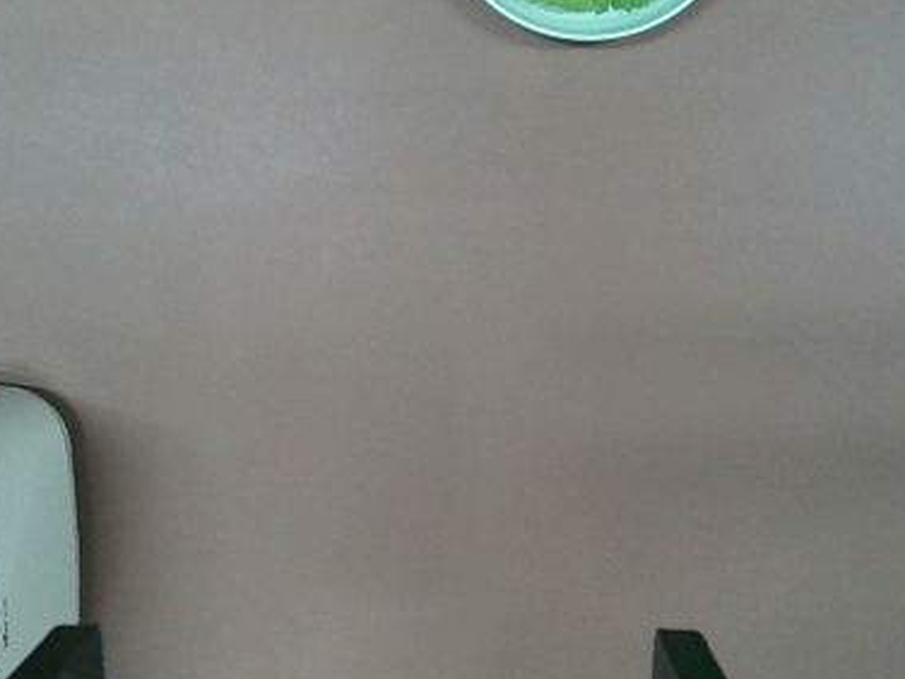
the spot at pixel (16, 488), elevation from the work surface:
3.6 in
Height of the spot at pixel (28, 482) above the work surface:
3.1 in
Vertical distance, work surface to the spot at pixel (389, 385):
0.0 in
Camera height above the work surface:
25.3 in
